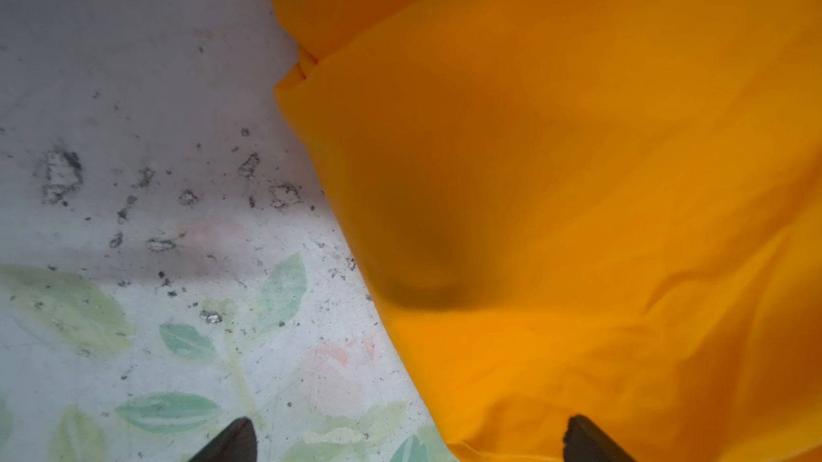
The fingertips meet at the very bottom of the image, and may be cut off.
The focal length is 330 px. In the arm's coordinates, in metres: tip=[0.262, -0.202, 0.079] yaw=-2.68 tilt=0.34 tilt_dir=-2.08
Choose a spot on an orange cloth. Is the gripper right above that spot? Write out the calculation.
Orange cloth: pixel (681, 218)
Going straight down, the gripper lands at: (369, 325)
Error right in the picture ≈ 0.101 m
Error up in the picture ≈ 0.054 m
Picture right, in the arm's axes = (cos(yaw), sin(yaw)) = (cos(-2.68), sin(-2.68)) = (-0.895, -0.445)
Picture up, in the arm's axes = (-sin(yaw), cos(yaw)) = (0.445, -0.895)
Move = error right × picture right + error up × picture up = 0.101 × (-0.895, -0.445) + 0.054 × (0.445, -0.895) = (-0.066, -0.093) m
Goal = tip + move = (0.262, -0.202) + (-0.066, -0.093) = (0.196, -0.295) m
Length of the move = √((-0.066)² + (-0.093)²) = 0.114 m
Lined up (within 0.02 m)? 0.114 ≥ 0.02, so no
